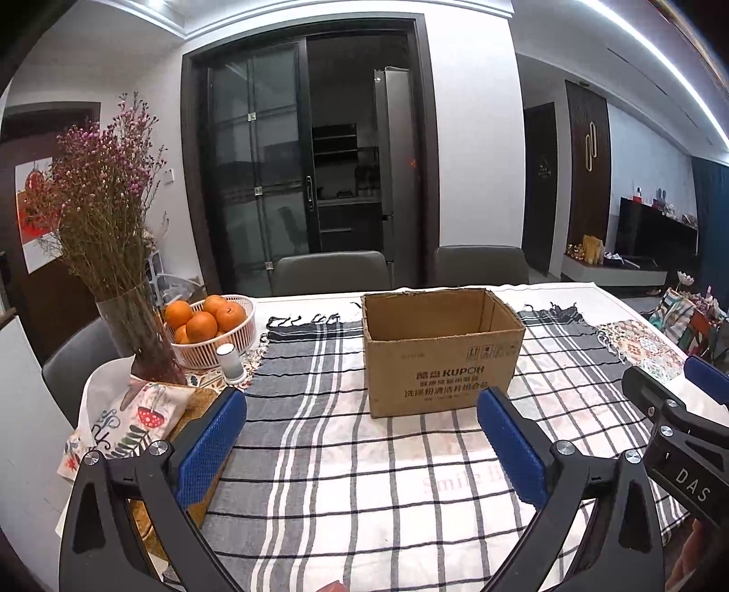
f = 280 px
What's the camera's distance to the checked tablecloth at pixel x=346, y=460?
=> 35.3cm
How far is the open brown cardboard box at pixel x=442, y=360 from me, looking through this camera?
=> 36.6cm
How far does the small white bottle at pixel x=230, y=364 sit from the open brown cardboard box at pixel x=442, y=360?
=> 38.7cm
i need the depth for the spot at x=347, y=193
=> 356.8cm
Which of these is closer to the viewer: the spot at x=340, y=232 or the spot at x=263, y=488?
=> the spot at x=263, y=488
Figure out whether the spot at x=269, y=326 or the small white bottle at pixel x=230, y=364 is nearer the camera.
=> the small white bottle at pixel x=230, y=364
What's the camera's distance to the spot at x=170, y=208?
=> 147.0cm
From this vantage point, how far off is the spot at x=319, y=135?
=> 310.5cm
